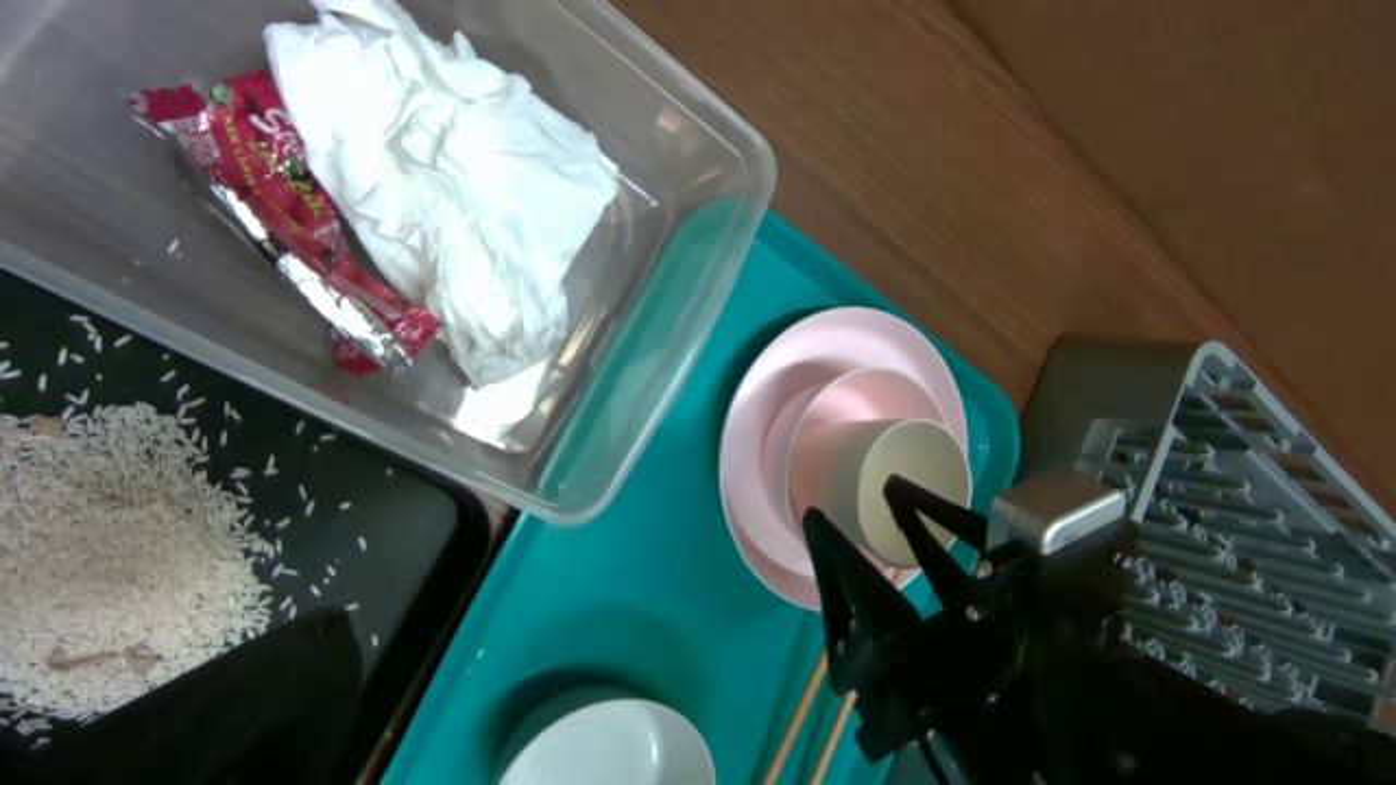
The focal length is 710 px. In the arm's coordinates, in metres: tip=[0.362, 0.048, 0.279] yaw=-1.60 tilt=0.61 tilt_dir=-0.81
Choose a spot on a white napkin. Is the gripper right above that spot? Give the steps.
White napkin: pixel (467, 177)
Where the gripper would land: (470, 463)
Offset right in the image: about 0.007 m
Offset up in the image: about 0.122 m
Image right, in the arm's axes = (cos(yaw), sin(yaw)) = (cos(-1.60), sin(-1.60)) = (-0.029, -1.000)
Image up, in the arm's axes = (-sin(yaw), cos(yaw)) = (1.000, -0.029)
Move = offset right * image right + offset up * image up = 0.007 * (-0.029, -1.000) + 0.122 * (1.000, -0.029) = (0.122, -0.011) m
New position = tip + move = (0.362, 0.048) + (0.122, -0.011) = (0.484, 0.037) m
Distance to move = sqrt(0.122^2 + (-0.011)^2) = 0.122 m
Lined up (within 0.02 m)? 0.122 >= 0.02, so no
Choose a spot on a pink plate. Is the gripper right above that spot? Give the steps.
Pink plate: pixel (851, 339)
Where the gripper would land: (470, 463)
Offset right in the image: about 0.235 m
Offset up in the image: about 0.056 m
Image right, in the arm's axes = (cos(yaw), sin(yaw)) = (cos(-1.60), sin(-1.60)) = (-0.029, -1.000)
Image up, in the arm's axes = (-sin(yaw), cos(yaw)) = (1.000, -0.029)
Move = offset right * image right + offset up * image up = 0.235 * (-0.029, -1.000) + 0.056 * (1.000, -0.029) = (0.049, -0.237) m
New position = tip + move = (0.362, 0.048) + (0.049, -0.237) = (0.411, -0.189) m
Distance to move = sqrt(0.049^2 + (-0.237)^2) = 0.242 m
Lined up (within 0.02 m)? 0.242 >= 0.02, so no
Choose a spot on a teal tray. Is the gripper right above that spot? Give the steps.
Teal tray: pixel (622, 600)
Where the gripper would land: (470, 463)
Offset right in the image: about 0.096 m
Offset up in the image: about -0.093 m
Image right, in the arm's axes = (cos(yaw), sin(yaw)) = (cos(-1.60), sin(-1.60)) = (-0.029, -1.000)
Image up, in the arm's axes = (-sin(yaw), cos(yaw)) = (1.000, -0.029)
Move = offset right * image right + offset up * image up = 0.096 * (-0.029, -1.000) + (-0.093) * (1.000, -0.029) = (-0.096, -0.093) m
New position = tip + move = (0.362, 0.048) + (-0.096, -0.093) = (0.266, -0.045) m
Distance to move = sqrt((-0.096)^2 + (-0.093)^2) = 0.134 m
Lined up (within 0.02 m)? 0.134 >= 0.02, so no
